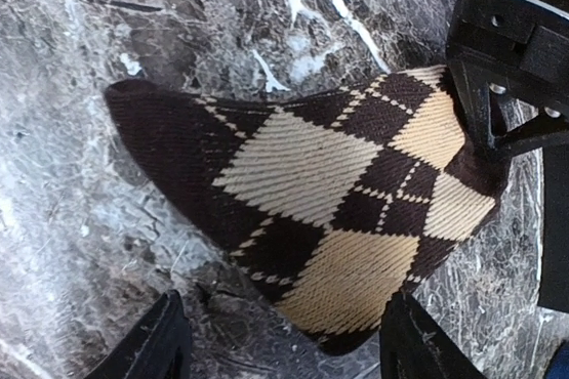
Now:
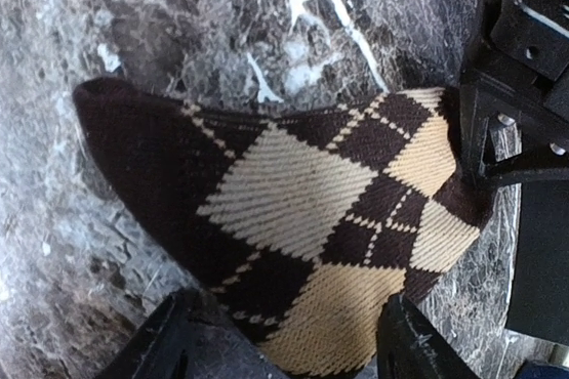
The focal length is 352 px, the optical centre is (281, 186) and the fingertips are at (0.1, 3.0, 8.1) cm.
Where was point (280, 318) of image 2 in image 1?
[294, 278]
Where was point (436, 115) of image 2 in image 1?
[438, 90]
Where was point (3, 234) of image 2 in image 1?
[46, 219]
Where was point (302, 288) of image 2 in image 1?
[314, 251]
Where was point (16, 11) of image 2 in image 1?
[47, 31]
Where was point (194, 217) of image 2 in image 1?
[211, 188]
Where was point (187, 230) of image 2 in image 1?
[206, 200]
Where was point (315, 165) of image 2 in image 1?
[321, 142]
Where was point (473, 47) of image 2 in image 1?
[453, 23]
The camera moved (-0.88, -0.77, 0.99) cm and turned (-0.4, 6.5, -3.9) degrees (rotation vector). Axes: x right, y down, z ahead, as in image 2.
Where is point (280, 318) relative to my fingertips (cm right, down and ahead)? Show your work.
Same point in image 1: (294, 278)
Lens distortion: too large to triangulate
Estimated depth ≈ 9.6 cm
Right of the camera ≈ 0.0 cm
Down from the camera ≈ 3.8 cm
Offset = (right, down, depth) - fingertips = (0.0, 3.8, 9.6) - (0.1, 3.0, 8.1) = (-0.1, 0.8, 1.5) cm
Between the fingers? maybe
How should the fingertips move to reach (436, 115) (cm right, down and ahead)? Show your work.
Same point in image 1: (438, 90)
Lens distortion: too large to triangulate
Estimated depth ≈ 12.7 cm
Right of the camera ≈ 6.0 cm
Down from the camera ≈ -2.8 cm
Offset = (right, down, depth) - fingertips = (6.0, -2.8, 12.7) - (0.1, 3.0, 8.1) = (5.9, -5.8, 4.6) cm
Between the fingers? no
